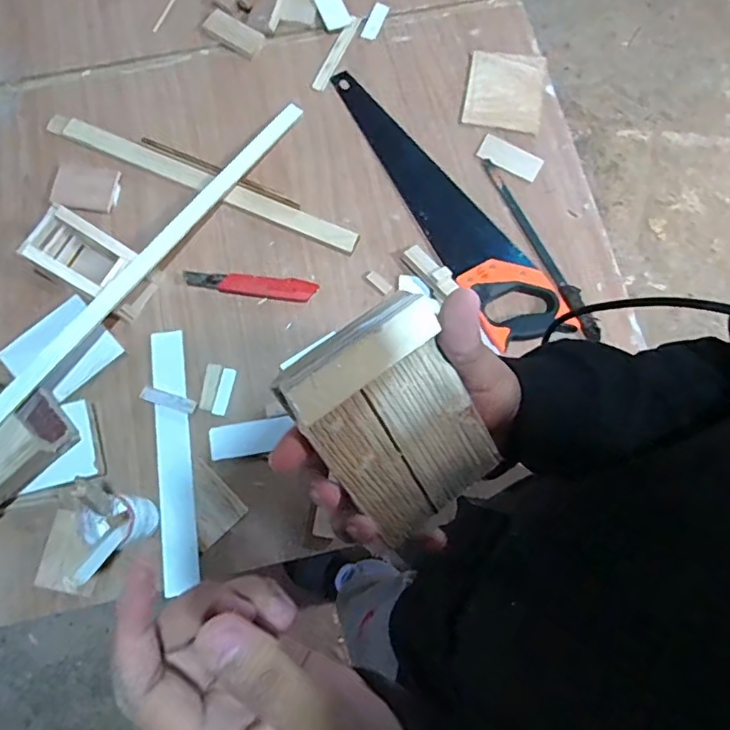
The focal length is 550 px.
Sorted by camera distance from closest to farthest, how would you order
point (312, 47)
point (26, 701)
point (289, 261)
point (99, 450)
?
point (99, 450), point (289, 261), point (312, 47), point (26, 701)

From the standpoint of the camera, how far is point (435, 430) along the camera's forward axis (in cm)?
27.6

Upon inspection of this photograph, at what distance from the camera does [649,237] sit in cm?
161.5

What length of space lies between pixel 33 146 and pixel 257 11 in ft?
1.34

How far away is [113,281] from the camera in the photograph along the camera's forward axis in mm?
722

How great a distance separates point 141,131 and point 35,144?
0.537 feet

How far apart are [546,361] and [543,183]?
0.55 m

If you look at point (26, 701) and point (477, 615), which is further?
point (26, 701)

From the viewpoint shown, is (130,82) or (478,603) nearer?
(478,603)

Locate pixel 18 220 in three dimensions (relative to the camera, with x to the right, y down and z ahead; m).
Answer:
(-0.509, -0.213, 0.807)

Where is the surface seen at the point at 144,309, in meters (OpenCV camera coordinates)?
(-0.306, -0.077, 0.761)

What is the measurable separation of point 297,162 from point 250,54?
21.4 centimetres

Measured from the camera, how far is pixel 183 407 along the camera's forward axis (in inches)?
28.46

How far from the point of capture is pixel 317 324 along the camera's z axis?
0.76 m

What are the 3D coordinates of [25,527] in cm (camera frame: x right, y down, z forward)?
(-42.7, 20.5, 69.1)

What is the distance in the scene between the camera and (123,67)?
87.5cm

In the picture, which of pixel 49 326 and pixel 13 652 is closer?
pixel 49 326

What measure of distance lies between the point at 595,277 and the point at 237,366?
0.52m

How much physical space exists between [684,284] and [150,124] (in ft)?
4.90

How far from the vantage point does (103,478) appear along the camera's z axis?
0.72m

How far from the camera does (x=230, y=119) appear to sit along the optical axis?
845 millimetres

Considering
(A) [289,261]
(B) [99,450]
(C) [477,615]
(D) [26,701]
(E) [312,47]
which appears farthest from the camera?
(D) [26,701]

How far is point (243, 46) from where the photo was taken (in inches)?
34.37
